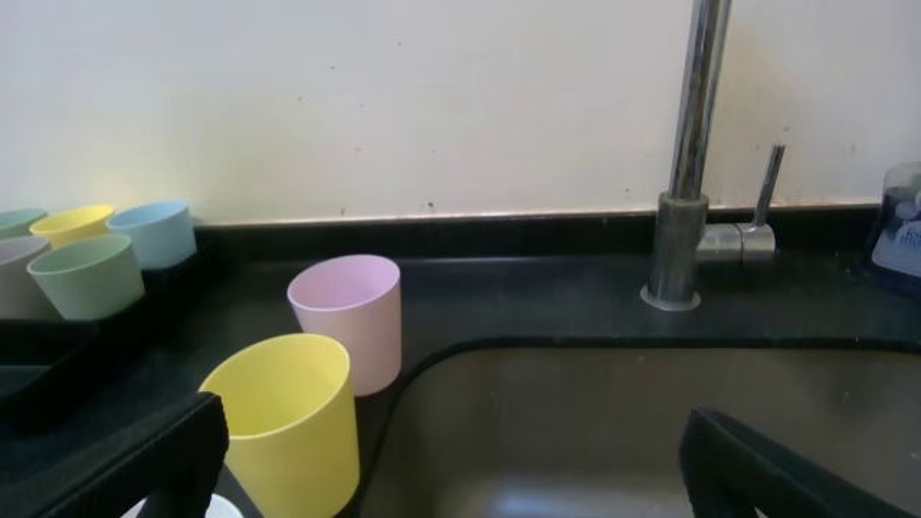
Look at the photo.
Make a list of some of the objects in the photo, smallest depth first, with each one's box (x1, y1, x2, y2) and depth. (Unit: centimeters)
yellow cup: [200, 334, 360, 518]; 26.4 cm
sink: [360, 340, 921, 518]; 31.1 cm
black tray: [0, 243, 226, 437]; 33.6 cm
light purple cup: [288, 255, 401, 396]; 35.2 cm
metal faucet: [640, 0, 784, 311]; 36.7 cm
white round object: [895, 201, 920, 220]; 38.0 cm
green cup: [27, 235, 144, 319]; 38.3 cm
dish soap bottle: [863, 163, 921, 296]; 39.8 cm
yellow cup: [29, 204, 115, 249]; 46.0 cm
blue cup: [106, 201, 196, 271]; 46.3 cm

